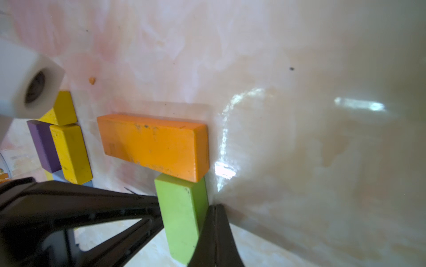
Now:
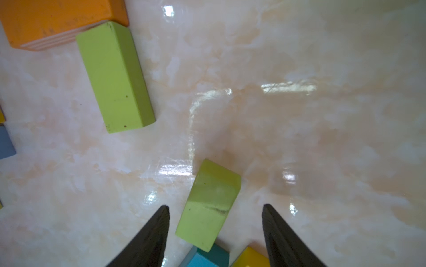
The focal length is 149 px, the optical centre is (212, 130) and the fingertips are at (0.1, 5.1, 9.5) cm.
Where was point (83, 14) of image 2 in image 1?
[170, 169]
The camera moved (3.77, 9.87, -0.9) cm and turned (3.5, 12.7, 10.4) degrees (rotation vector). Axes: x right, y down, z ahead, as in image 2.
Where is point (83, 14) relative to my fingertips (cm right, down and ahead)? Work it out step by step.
In image 1: (170, 169)
Lens distortion: small
Corrected for the turn = (170, 169) rotated by (-3.5, -12.7, -10.4) degrees = (140, 194)
Parallax in y = 194 − 14 = 180 px
Pixels from centre = 194 − 130 = 64 px
Depth = (focal length × move down − pixels from centre × move ahead) / parallax = (149 × 9.87 − 64 × (-0.9)) / 180 = (1470.63 − (-57.6)) / 180 = 1528.23 / 180 = 8.5 cm
Right of the camera ≈ -7.4 cm
Down from the camera ≈ -6.2 cm
From the fingertips = (right, down, depth) − fingertips = (-7.4, -6.2, 8.5) − (0.1, 5.1, 9.5) = (-7.5, -11.3, -1.0) cm
Would the fingertips close on that exact spot? no
